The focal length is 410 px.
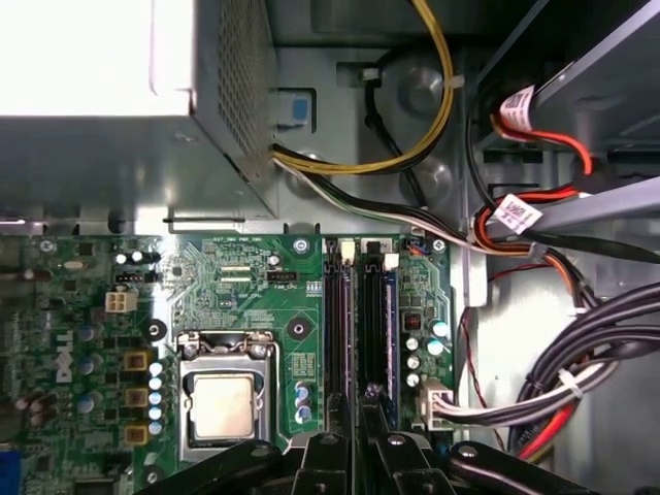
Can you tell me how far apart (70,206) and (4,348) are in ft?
0.309

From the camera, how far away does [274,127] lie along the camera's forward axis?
0.704 ft

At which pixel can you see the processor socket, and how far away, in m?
[222, 403], 0.205 m

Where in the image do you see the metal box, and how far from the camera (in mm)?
(134, 134), 85 mm

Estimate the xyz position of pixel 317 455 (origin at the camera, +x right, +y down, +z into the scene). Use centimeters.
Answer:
(-0.3, 4.9, 9.8)

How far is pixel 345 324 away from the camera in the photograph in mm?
205

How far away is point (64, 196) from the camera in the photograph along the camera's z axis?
0.502 feet

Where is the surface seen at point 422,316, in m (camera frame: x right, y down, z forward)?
(0.048, 0.033, 0.211)

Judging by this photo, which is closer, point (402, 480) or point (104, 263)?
point (402, 480)

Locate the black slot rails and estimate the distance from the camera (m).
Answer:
(334,331), 0.199 m

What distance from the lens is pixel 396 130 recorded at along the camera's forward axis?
23.2cm

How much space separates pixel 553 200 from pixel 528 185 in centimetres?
6.7

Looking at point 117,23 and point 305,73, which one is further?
point 305,73

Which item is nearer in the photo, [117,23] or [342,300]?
[117,23]

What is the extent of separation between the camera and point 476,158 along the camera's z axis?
22.5 cm

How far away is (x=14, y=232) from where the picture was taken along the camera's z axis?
0.703 ft

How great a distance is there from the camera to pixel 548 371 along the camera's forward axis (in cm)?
17.0

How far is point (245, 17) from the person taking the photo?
0.429ft

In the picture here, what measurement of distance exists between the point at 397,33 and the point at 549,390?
0.626ft

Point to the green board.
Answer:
(236, 278)

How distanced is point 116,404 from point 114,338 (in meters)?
0.034
